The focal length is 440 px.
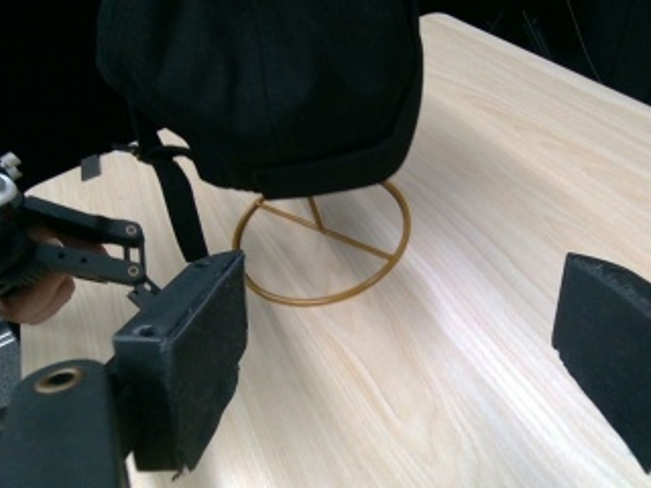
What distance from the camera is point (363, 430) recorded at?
27.6 cm

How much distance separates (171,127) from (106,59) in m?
0.043

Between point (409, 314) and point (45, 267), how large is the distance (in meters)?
0.225

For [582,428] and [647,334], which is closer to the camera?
[647,334]

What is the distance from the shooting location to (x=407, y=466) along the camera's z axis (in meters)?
0.256

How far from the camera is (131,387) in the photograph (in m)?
0.067

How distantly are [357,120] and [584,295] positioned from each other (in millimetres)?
154

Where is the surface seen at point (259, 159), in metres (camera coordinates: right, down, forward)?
(-0.033, -0.042, 0.226)

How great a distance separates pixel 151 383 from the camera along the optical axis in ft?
0.218

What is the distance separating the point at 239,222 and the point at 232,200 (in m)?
0.039

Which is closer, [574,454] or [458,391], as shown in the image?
[574,454]

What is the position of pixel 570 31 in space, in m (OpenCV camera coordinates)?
(0.748, -0.650, 1.290)

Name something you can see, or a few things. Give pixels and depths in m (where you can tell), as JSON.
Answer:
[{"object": "black strap", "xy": [178, 200], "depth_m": 0.272}, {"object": "gold wire stand", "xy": [320, 251]}]

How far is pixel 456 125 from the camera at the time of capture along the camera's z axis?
1.472 feet

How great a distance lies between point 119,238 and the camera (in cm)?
24.9

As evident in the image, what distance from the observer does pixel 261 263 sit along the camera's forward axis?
1.272ft

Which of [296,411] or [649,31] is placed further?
[649,31]

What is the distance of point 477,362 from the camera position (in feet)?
0.933
